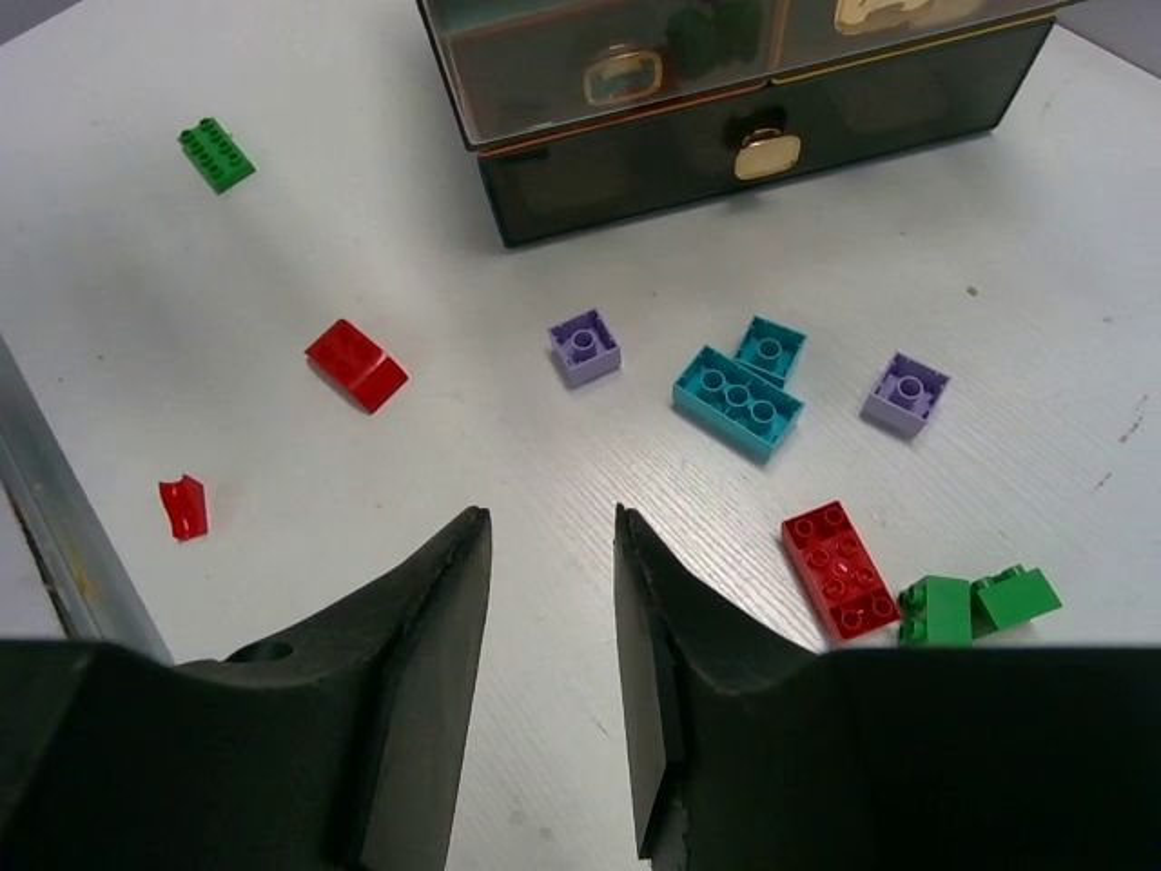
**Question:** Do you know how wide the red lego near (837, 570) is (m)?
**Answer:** roughly 0.033 m

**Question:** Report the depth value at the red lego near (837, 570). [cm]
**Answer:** Approximately 34.3 cm.

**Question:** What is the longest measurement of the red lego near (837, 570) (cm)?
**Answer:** I'd guess 6.3 cm.

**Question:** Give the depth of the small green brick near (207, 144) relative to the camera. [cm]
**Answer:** 51.9 cm.

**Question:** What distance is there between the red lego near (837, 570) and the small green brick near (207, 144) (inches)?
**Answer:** About 20.5 in, straight-line.

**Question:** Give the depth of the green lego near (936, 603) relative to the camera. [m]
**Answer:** Its depth is about 0.321 m.

